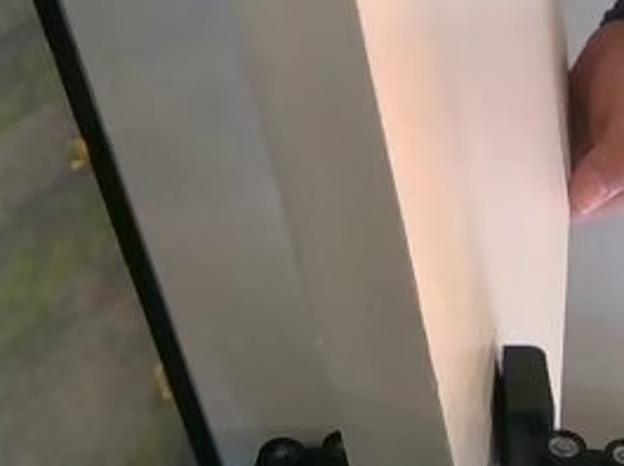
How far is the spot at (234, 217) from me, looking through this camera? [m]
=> 1.376 m.
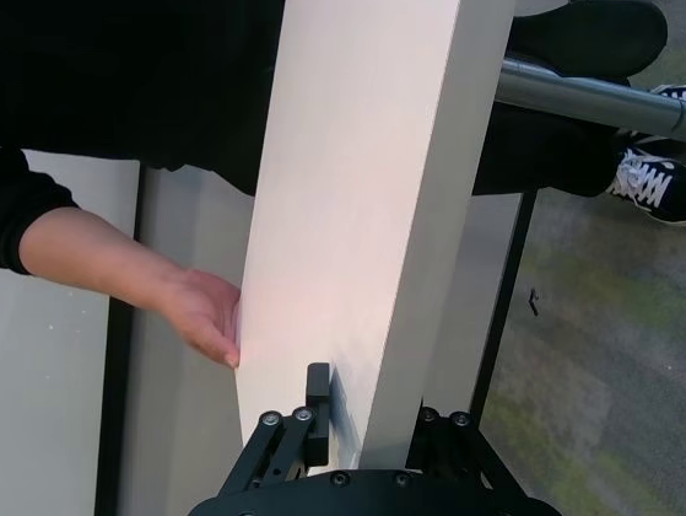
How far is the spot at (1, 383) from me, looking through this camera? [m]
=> 1.184 m.
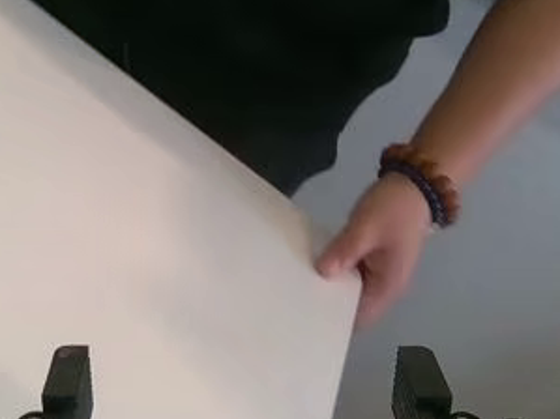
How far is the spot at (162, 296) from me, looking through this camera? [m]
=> 0.387 m.
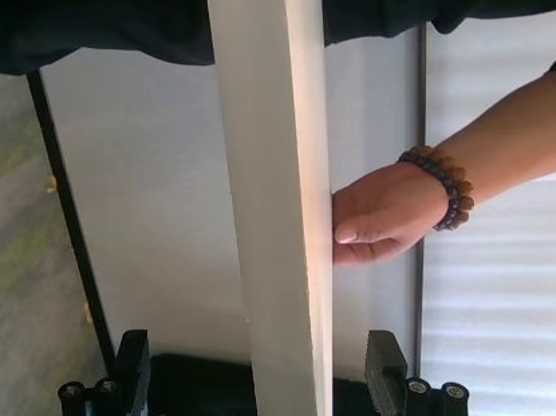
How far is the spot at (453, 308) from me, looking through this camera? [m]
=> 1.474 m.
